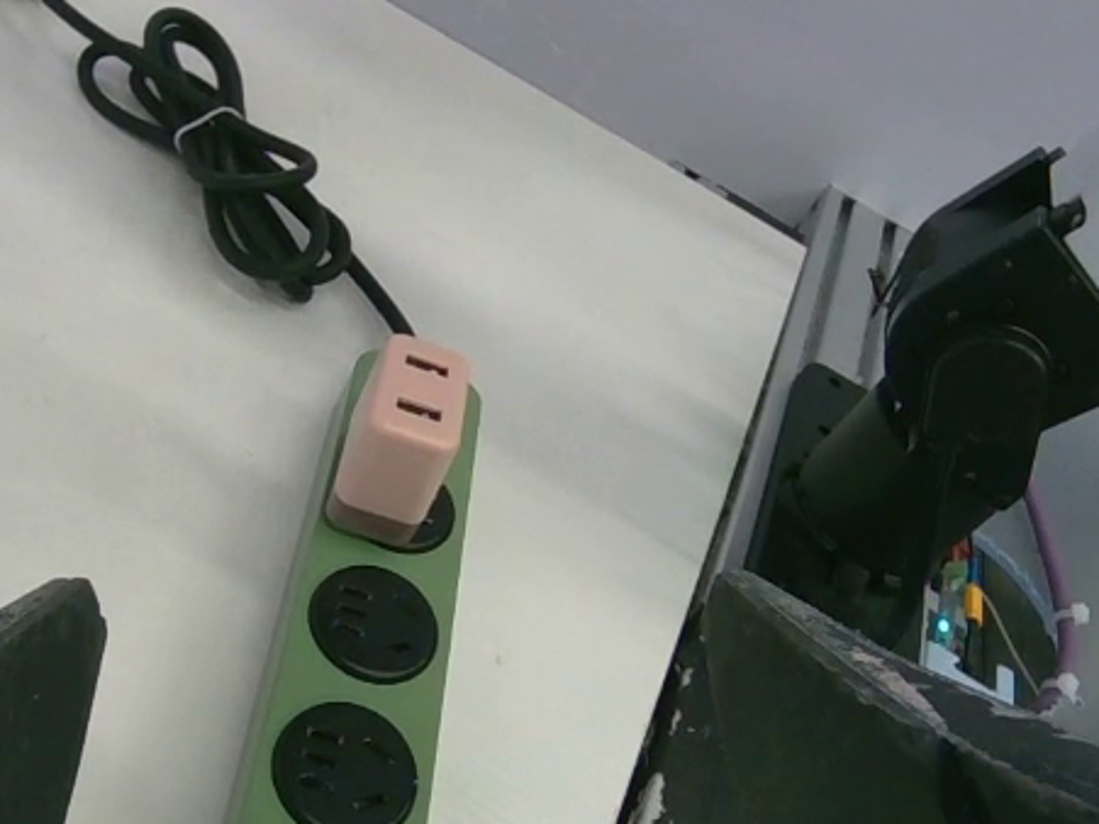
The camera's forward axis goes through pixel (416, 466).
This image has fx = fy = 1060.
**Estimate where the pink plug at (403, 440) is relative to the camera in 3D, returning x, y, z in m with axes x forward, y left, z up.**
0.274, 0.003, 0.007

